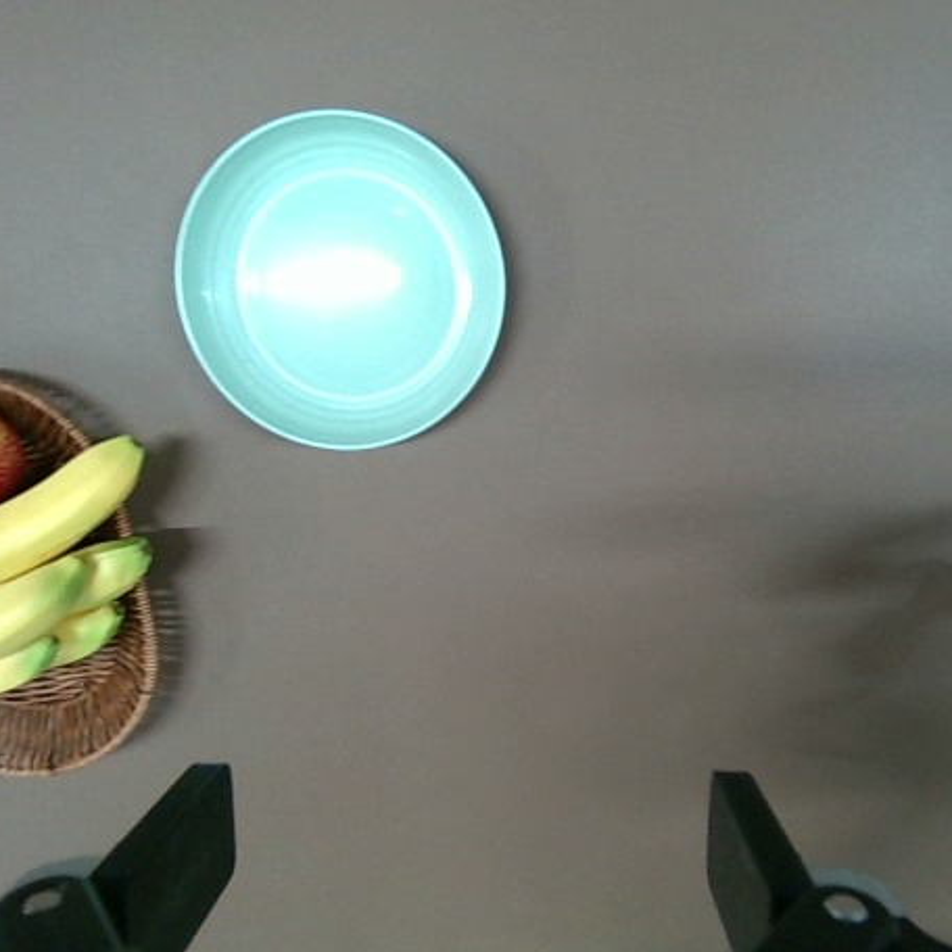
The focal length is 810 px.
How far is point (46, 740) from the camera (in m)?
0.567
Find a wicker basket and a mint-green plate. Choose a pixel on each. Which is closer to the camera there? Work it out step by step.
Wicker basket: pixel (69, 715), depth ≈ 57.0 cm
Mint-green plate: pixel (339, 259), depth ≈ 50.0 cm
Depths: 50.0 < 57.0
Closer to the camera: mint-green plate
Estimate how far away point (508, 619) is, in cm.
56.1
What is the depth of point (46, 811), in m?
0.603
